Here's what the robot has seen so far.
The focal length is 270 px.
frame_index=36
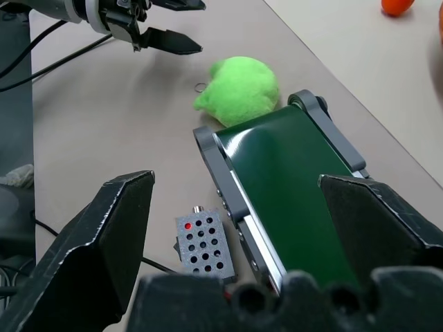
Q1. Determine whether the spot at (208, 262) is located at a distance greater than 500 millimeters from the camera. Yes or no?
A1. No.

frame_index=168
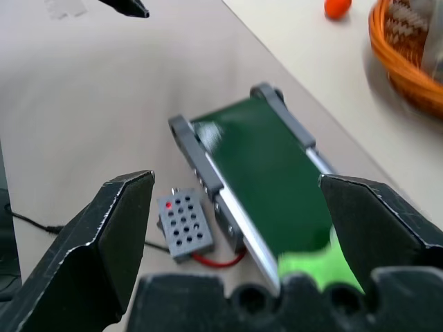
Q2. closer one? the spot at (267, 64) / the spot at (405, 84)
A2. The spot at (405, 84).

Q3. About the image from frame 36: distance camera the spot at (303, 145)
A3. 229 millimeters.

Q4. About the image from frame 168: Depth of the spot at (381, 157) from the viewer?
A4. 329 millimeters.

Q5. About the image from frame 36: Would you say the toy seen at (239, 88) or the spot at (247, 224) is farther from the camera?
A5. The toy seen at (239, 88).

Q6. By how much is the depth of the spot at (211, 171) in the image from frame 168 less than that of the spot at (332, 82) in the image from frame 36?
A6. 116 millimeters.

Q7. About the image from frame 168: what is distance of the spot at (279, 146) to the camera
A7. 258 millimeters.

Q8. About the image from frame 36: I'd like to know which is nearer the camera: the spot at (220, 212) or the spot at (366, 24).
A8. The spot at (220, 212).

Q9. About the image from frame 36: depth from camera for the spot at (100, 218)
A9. 64 millimeters.

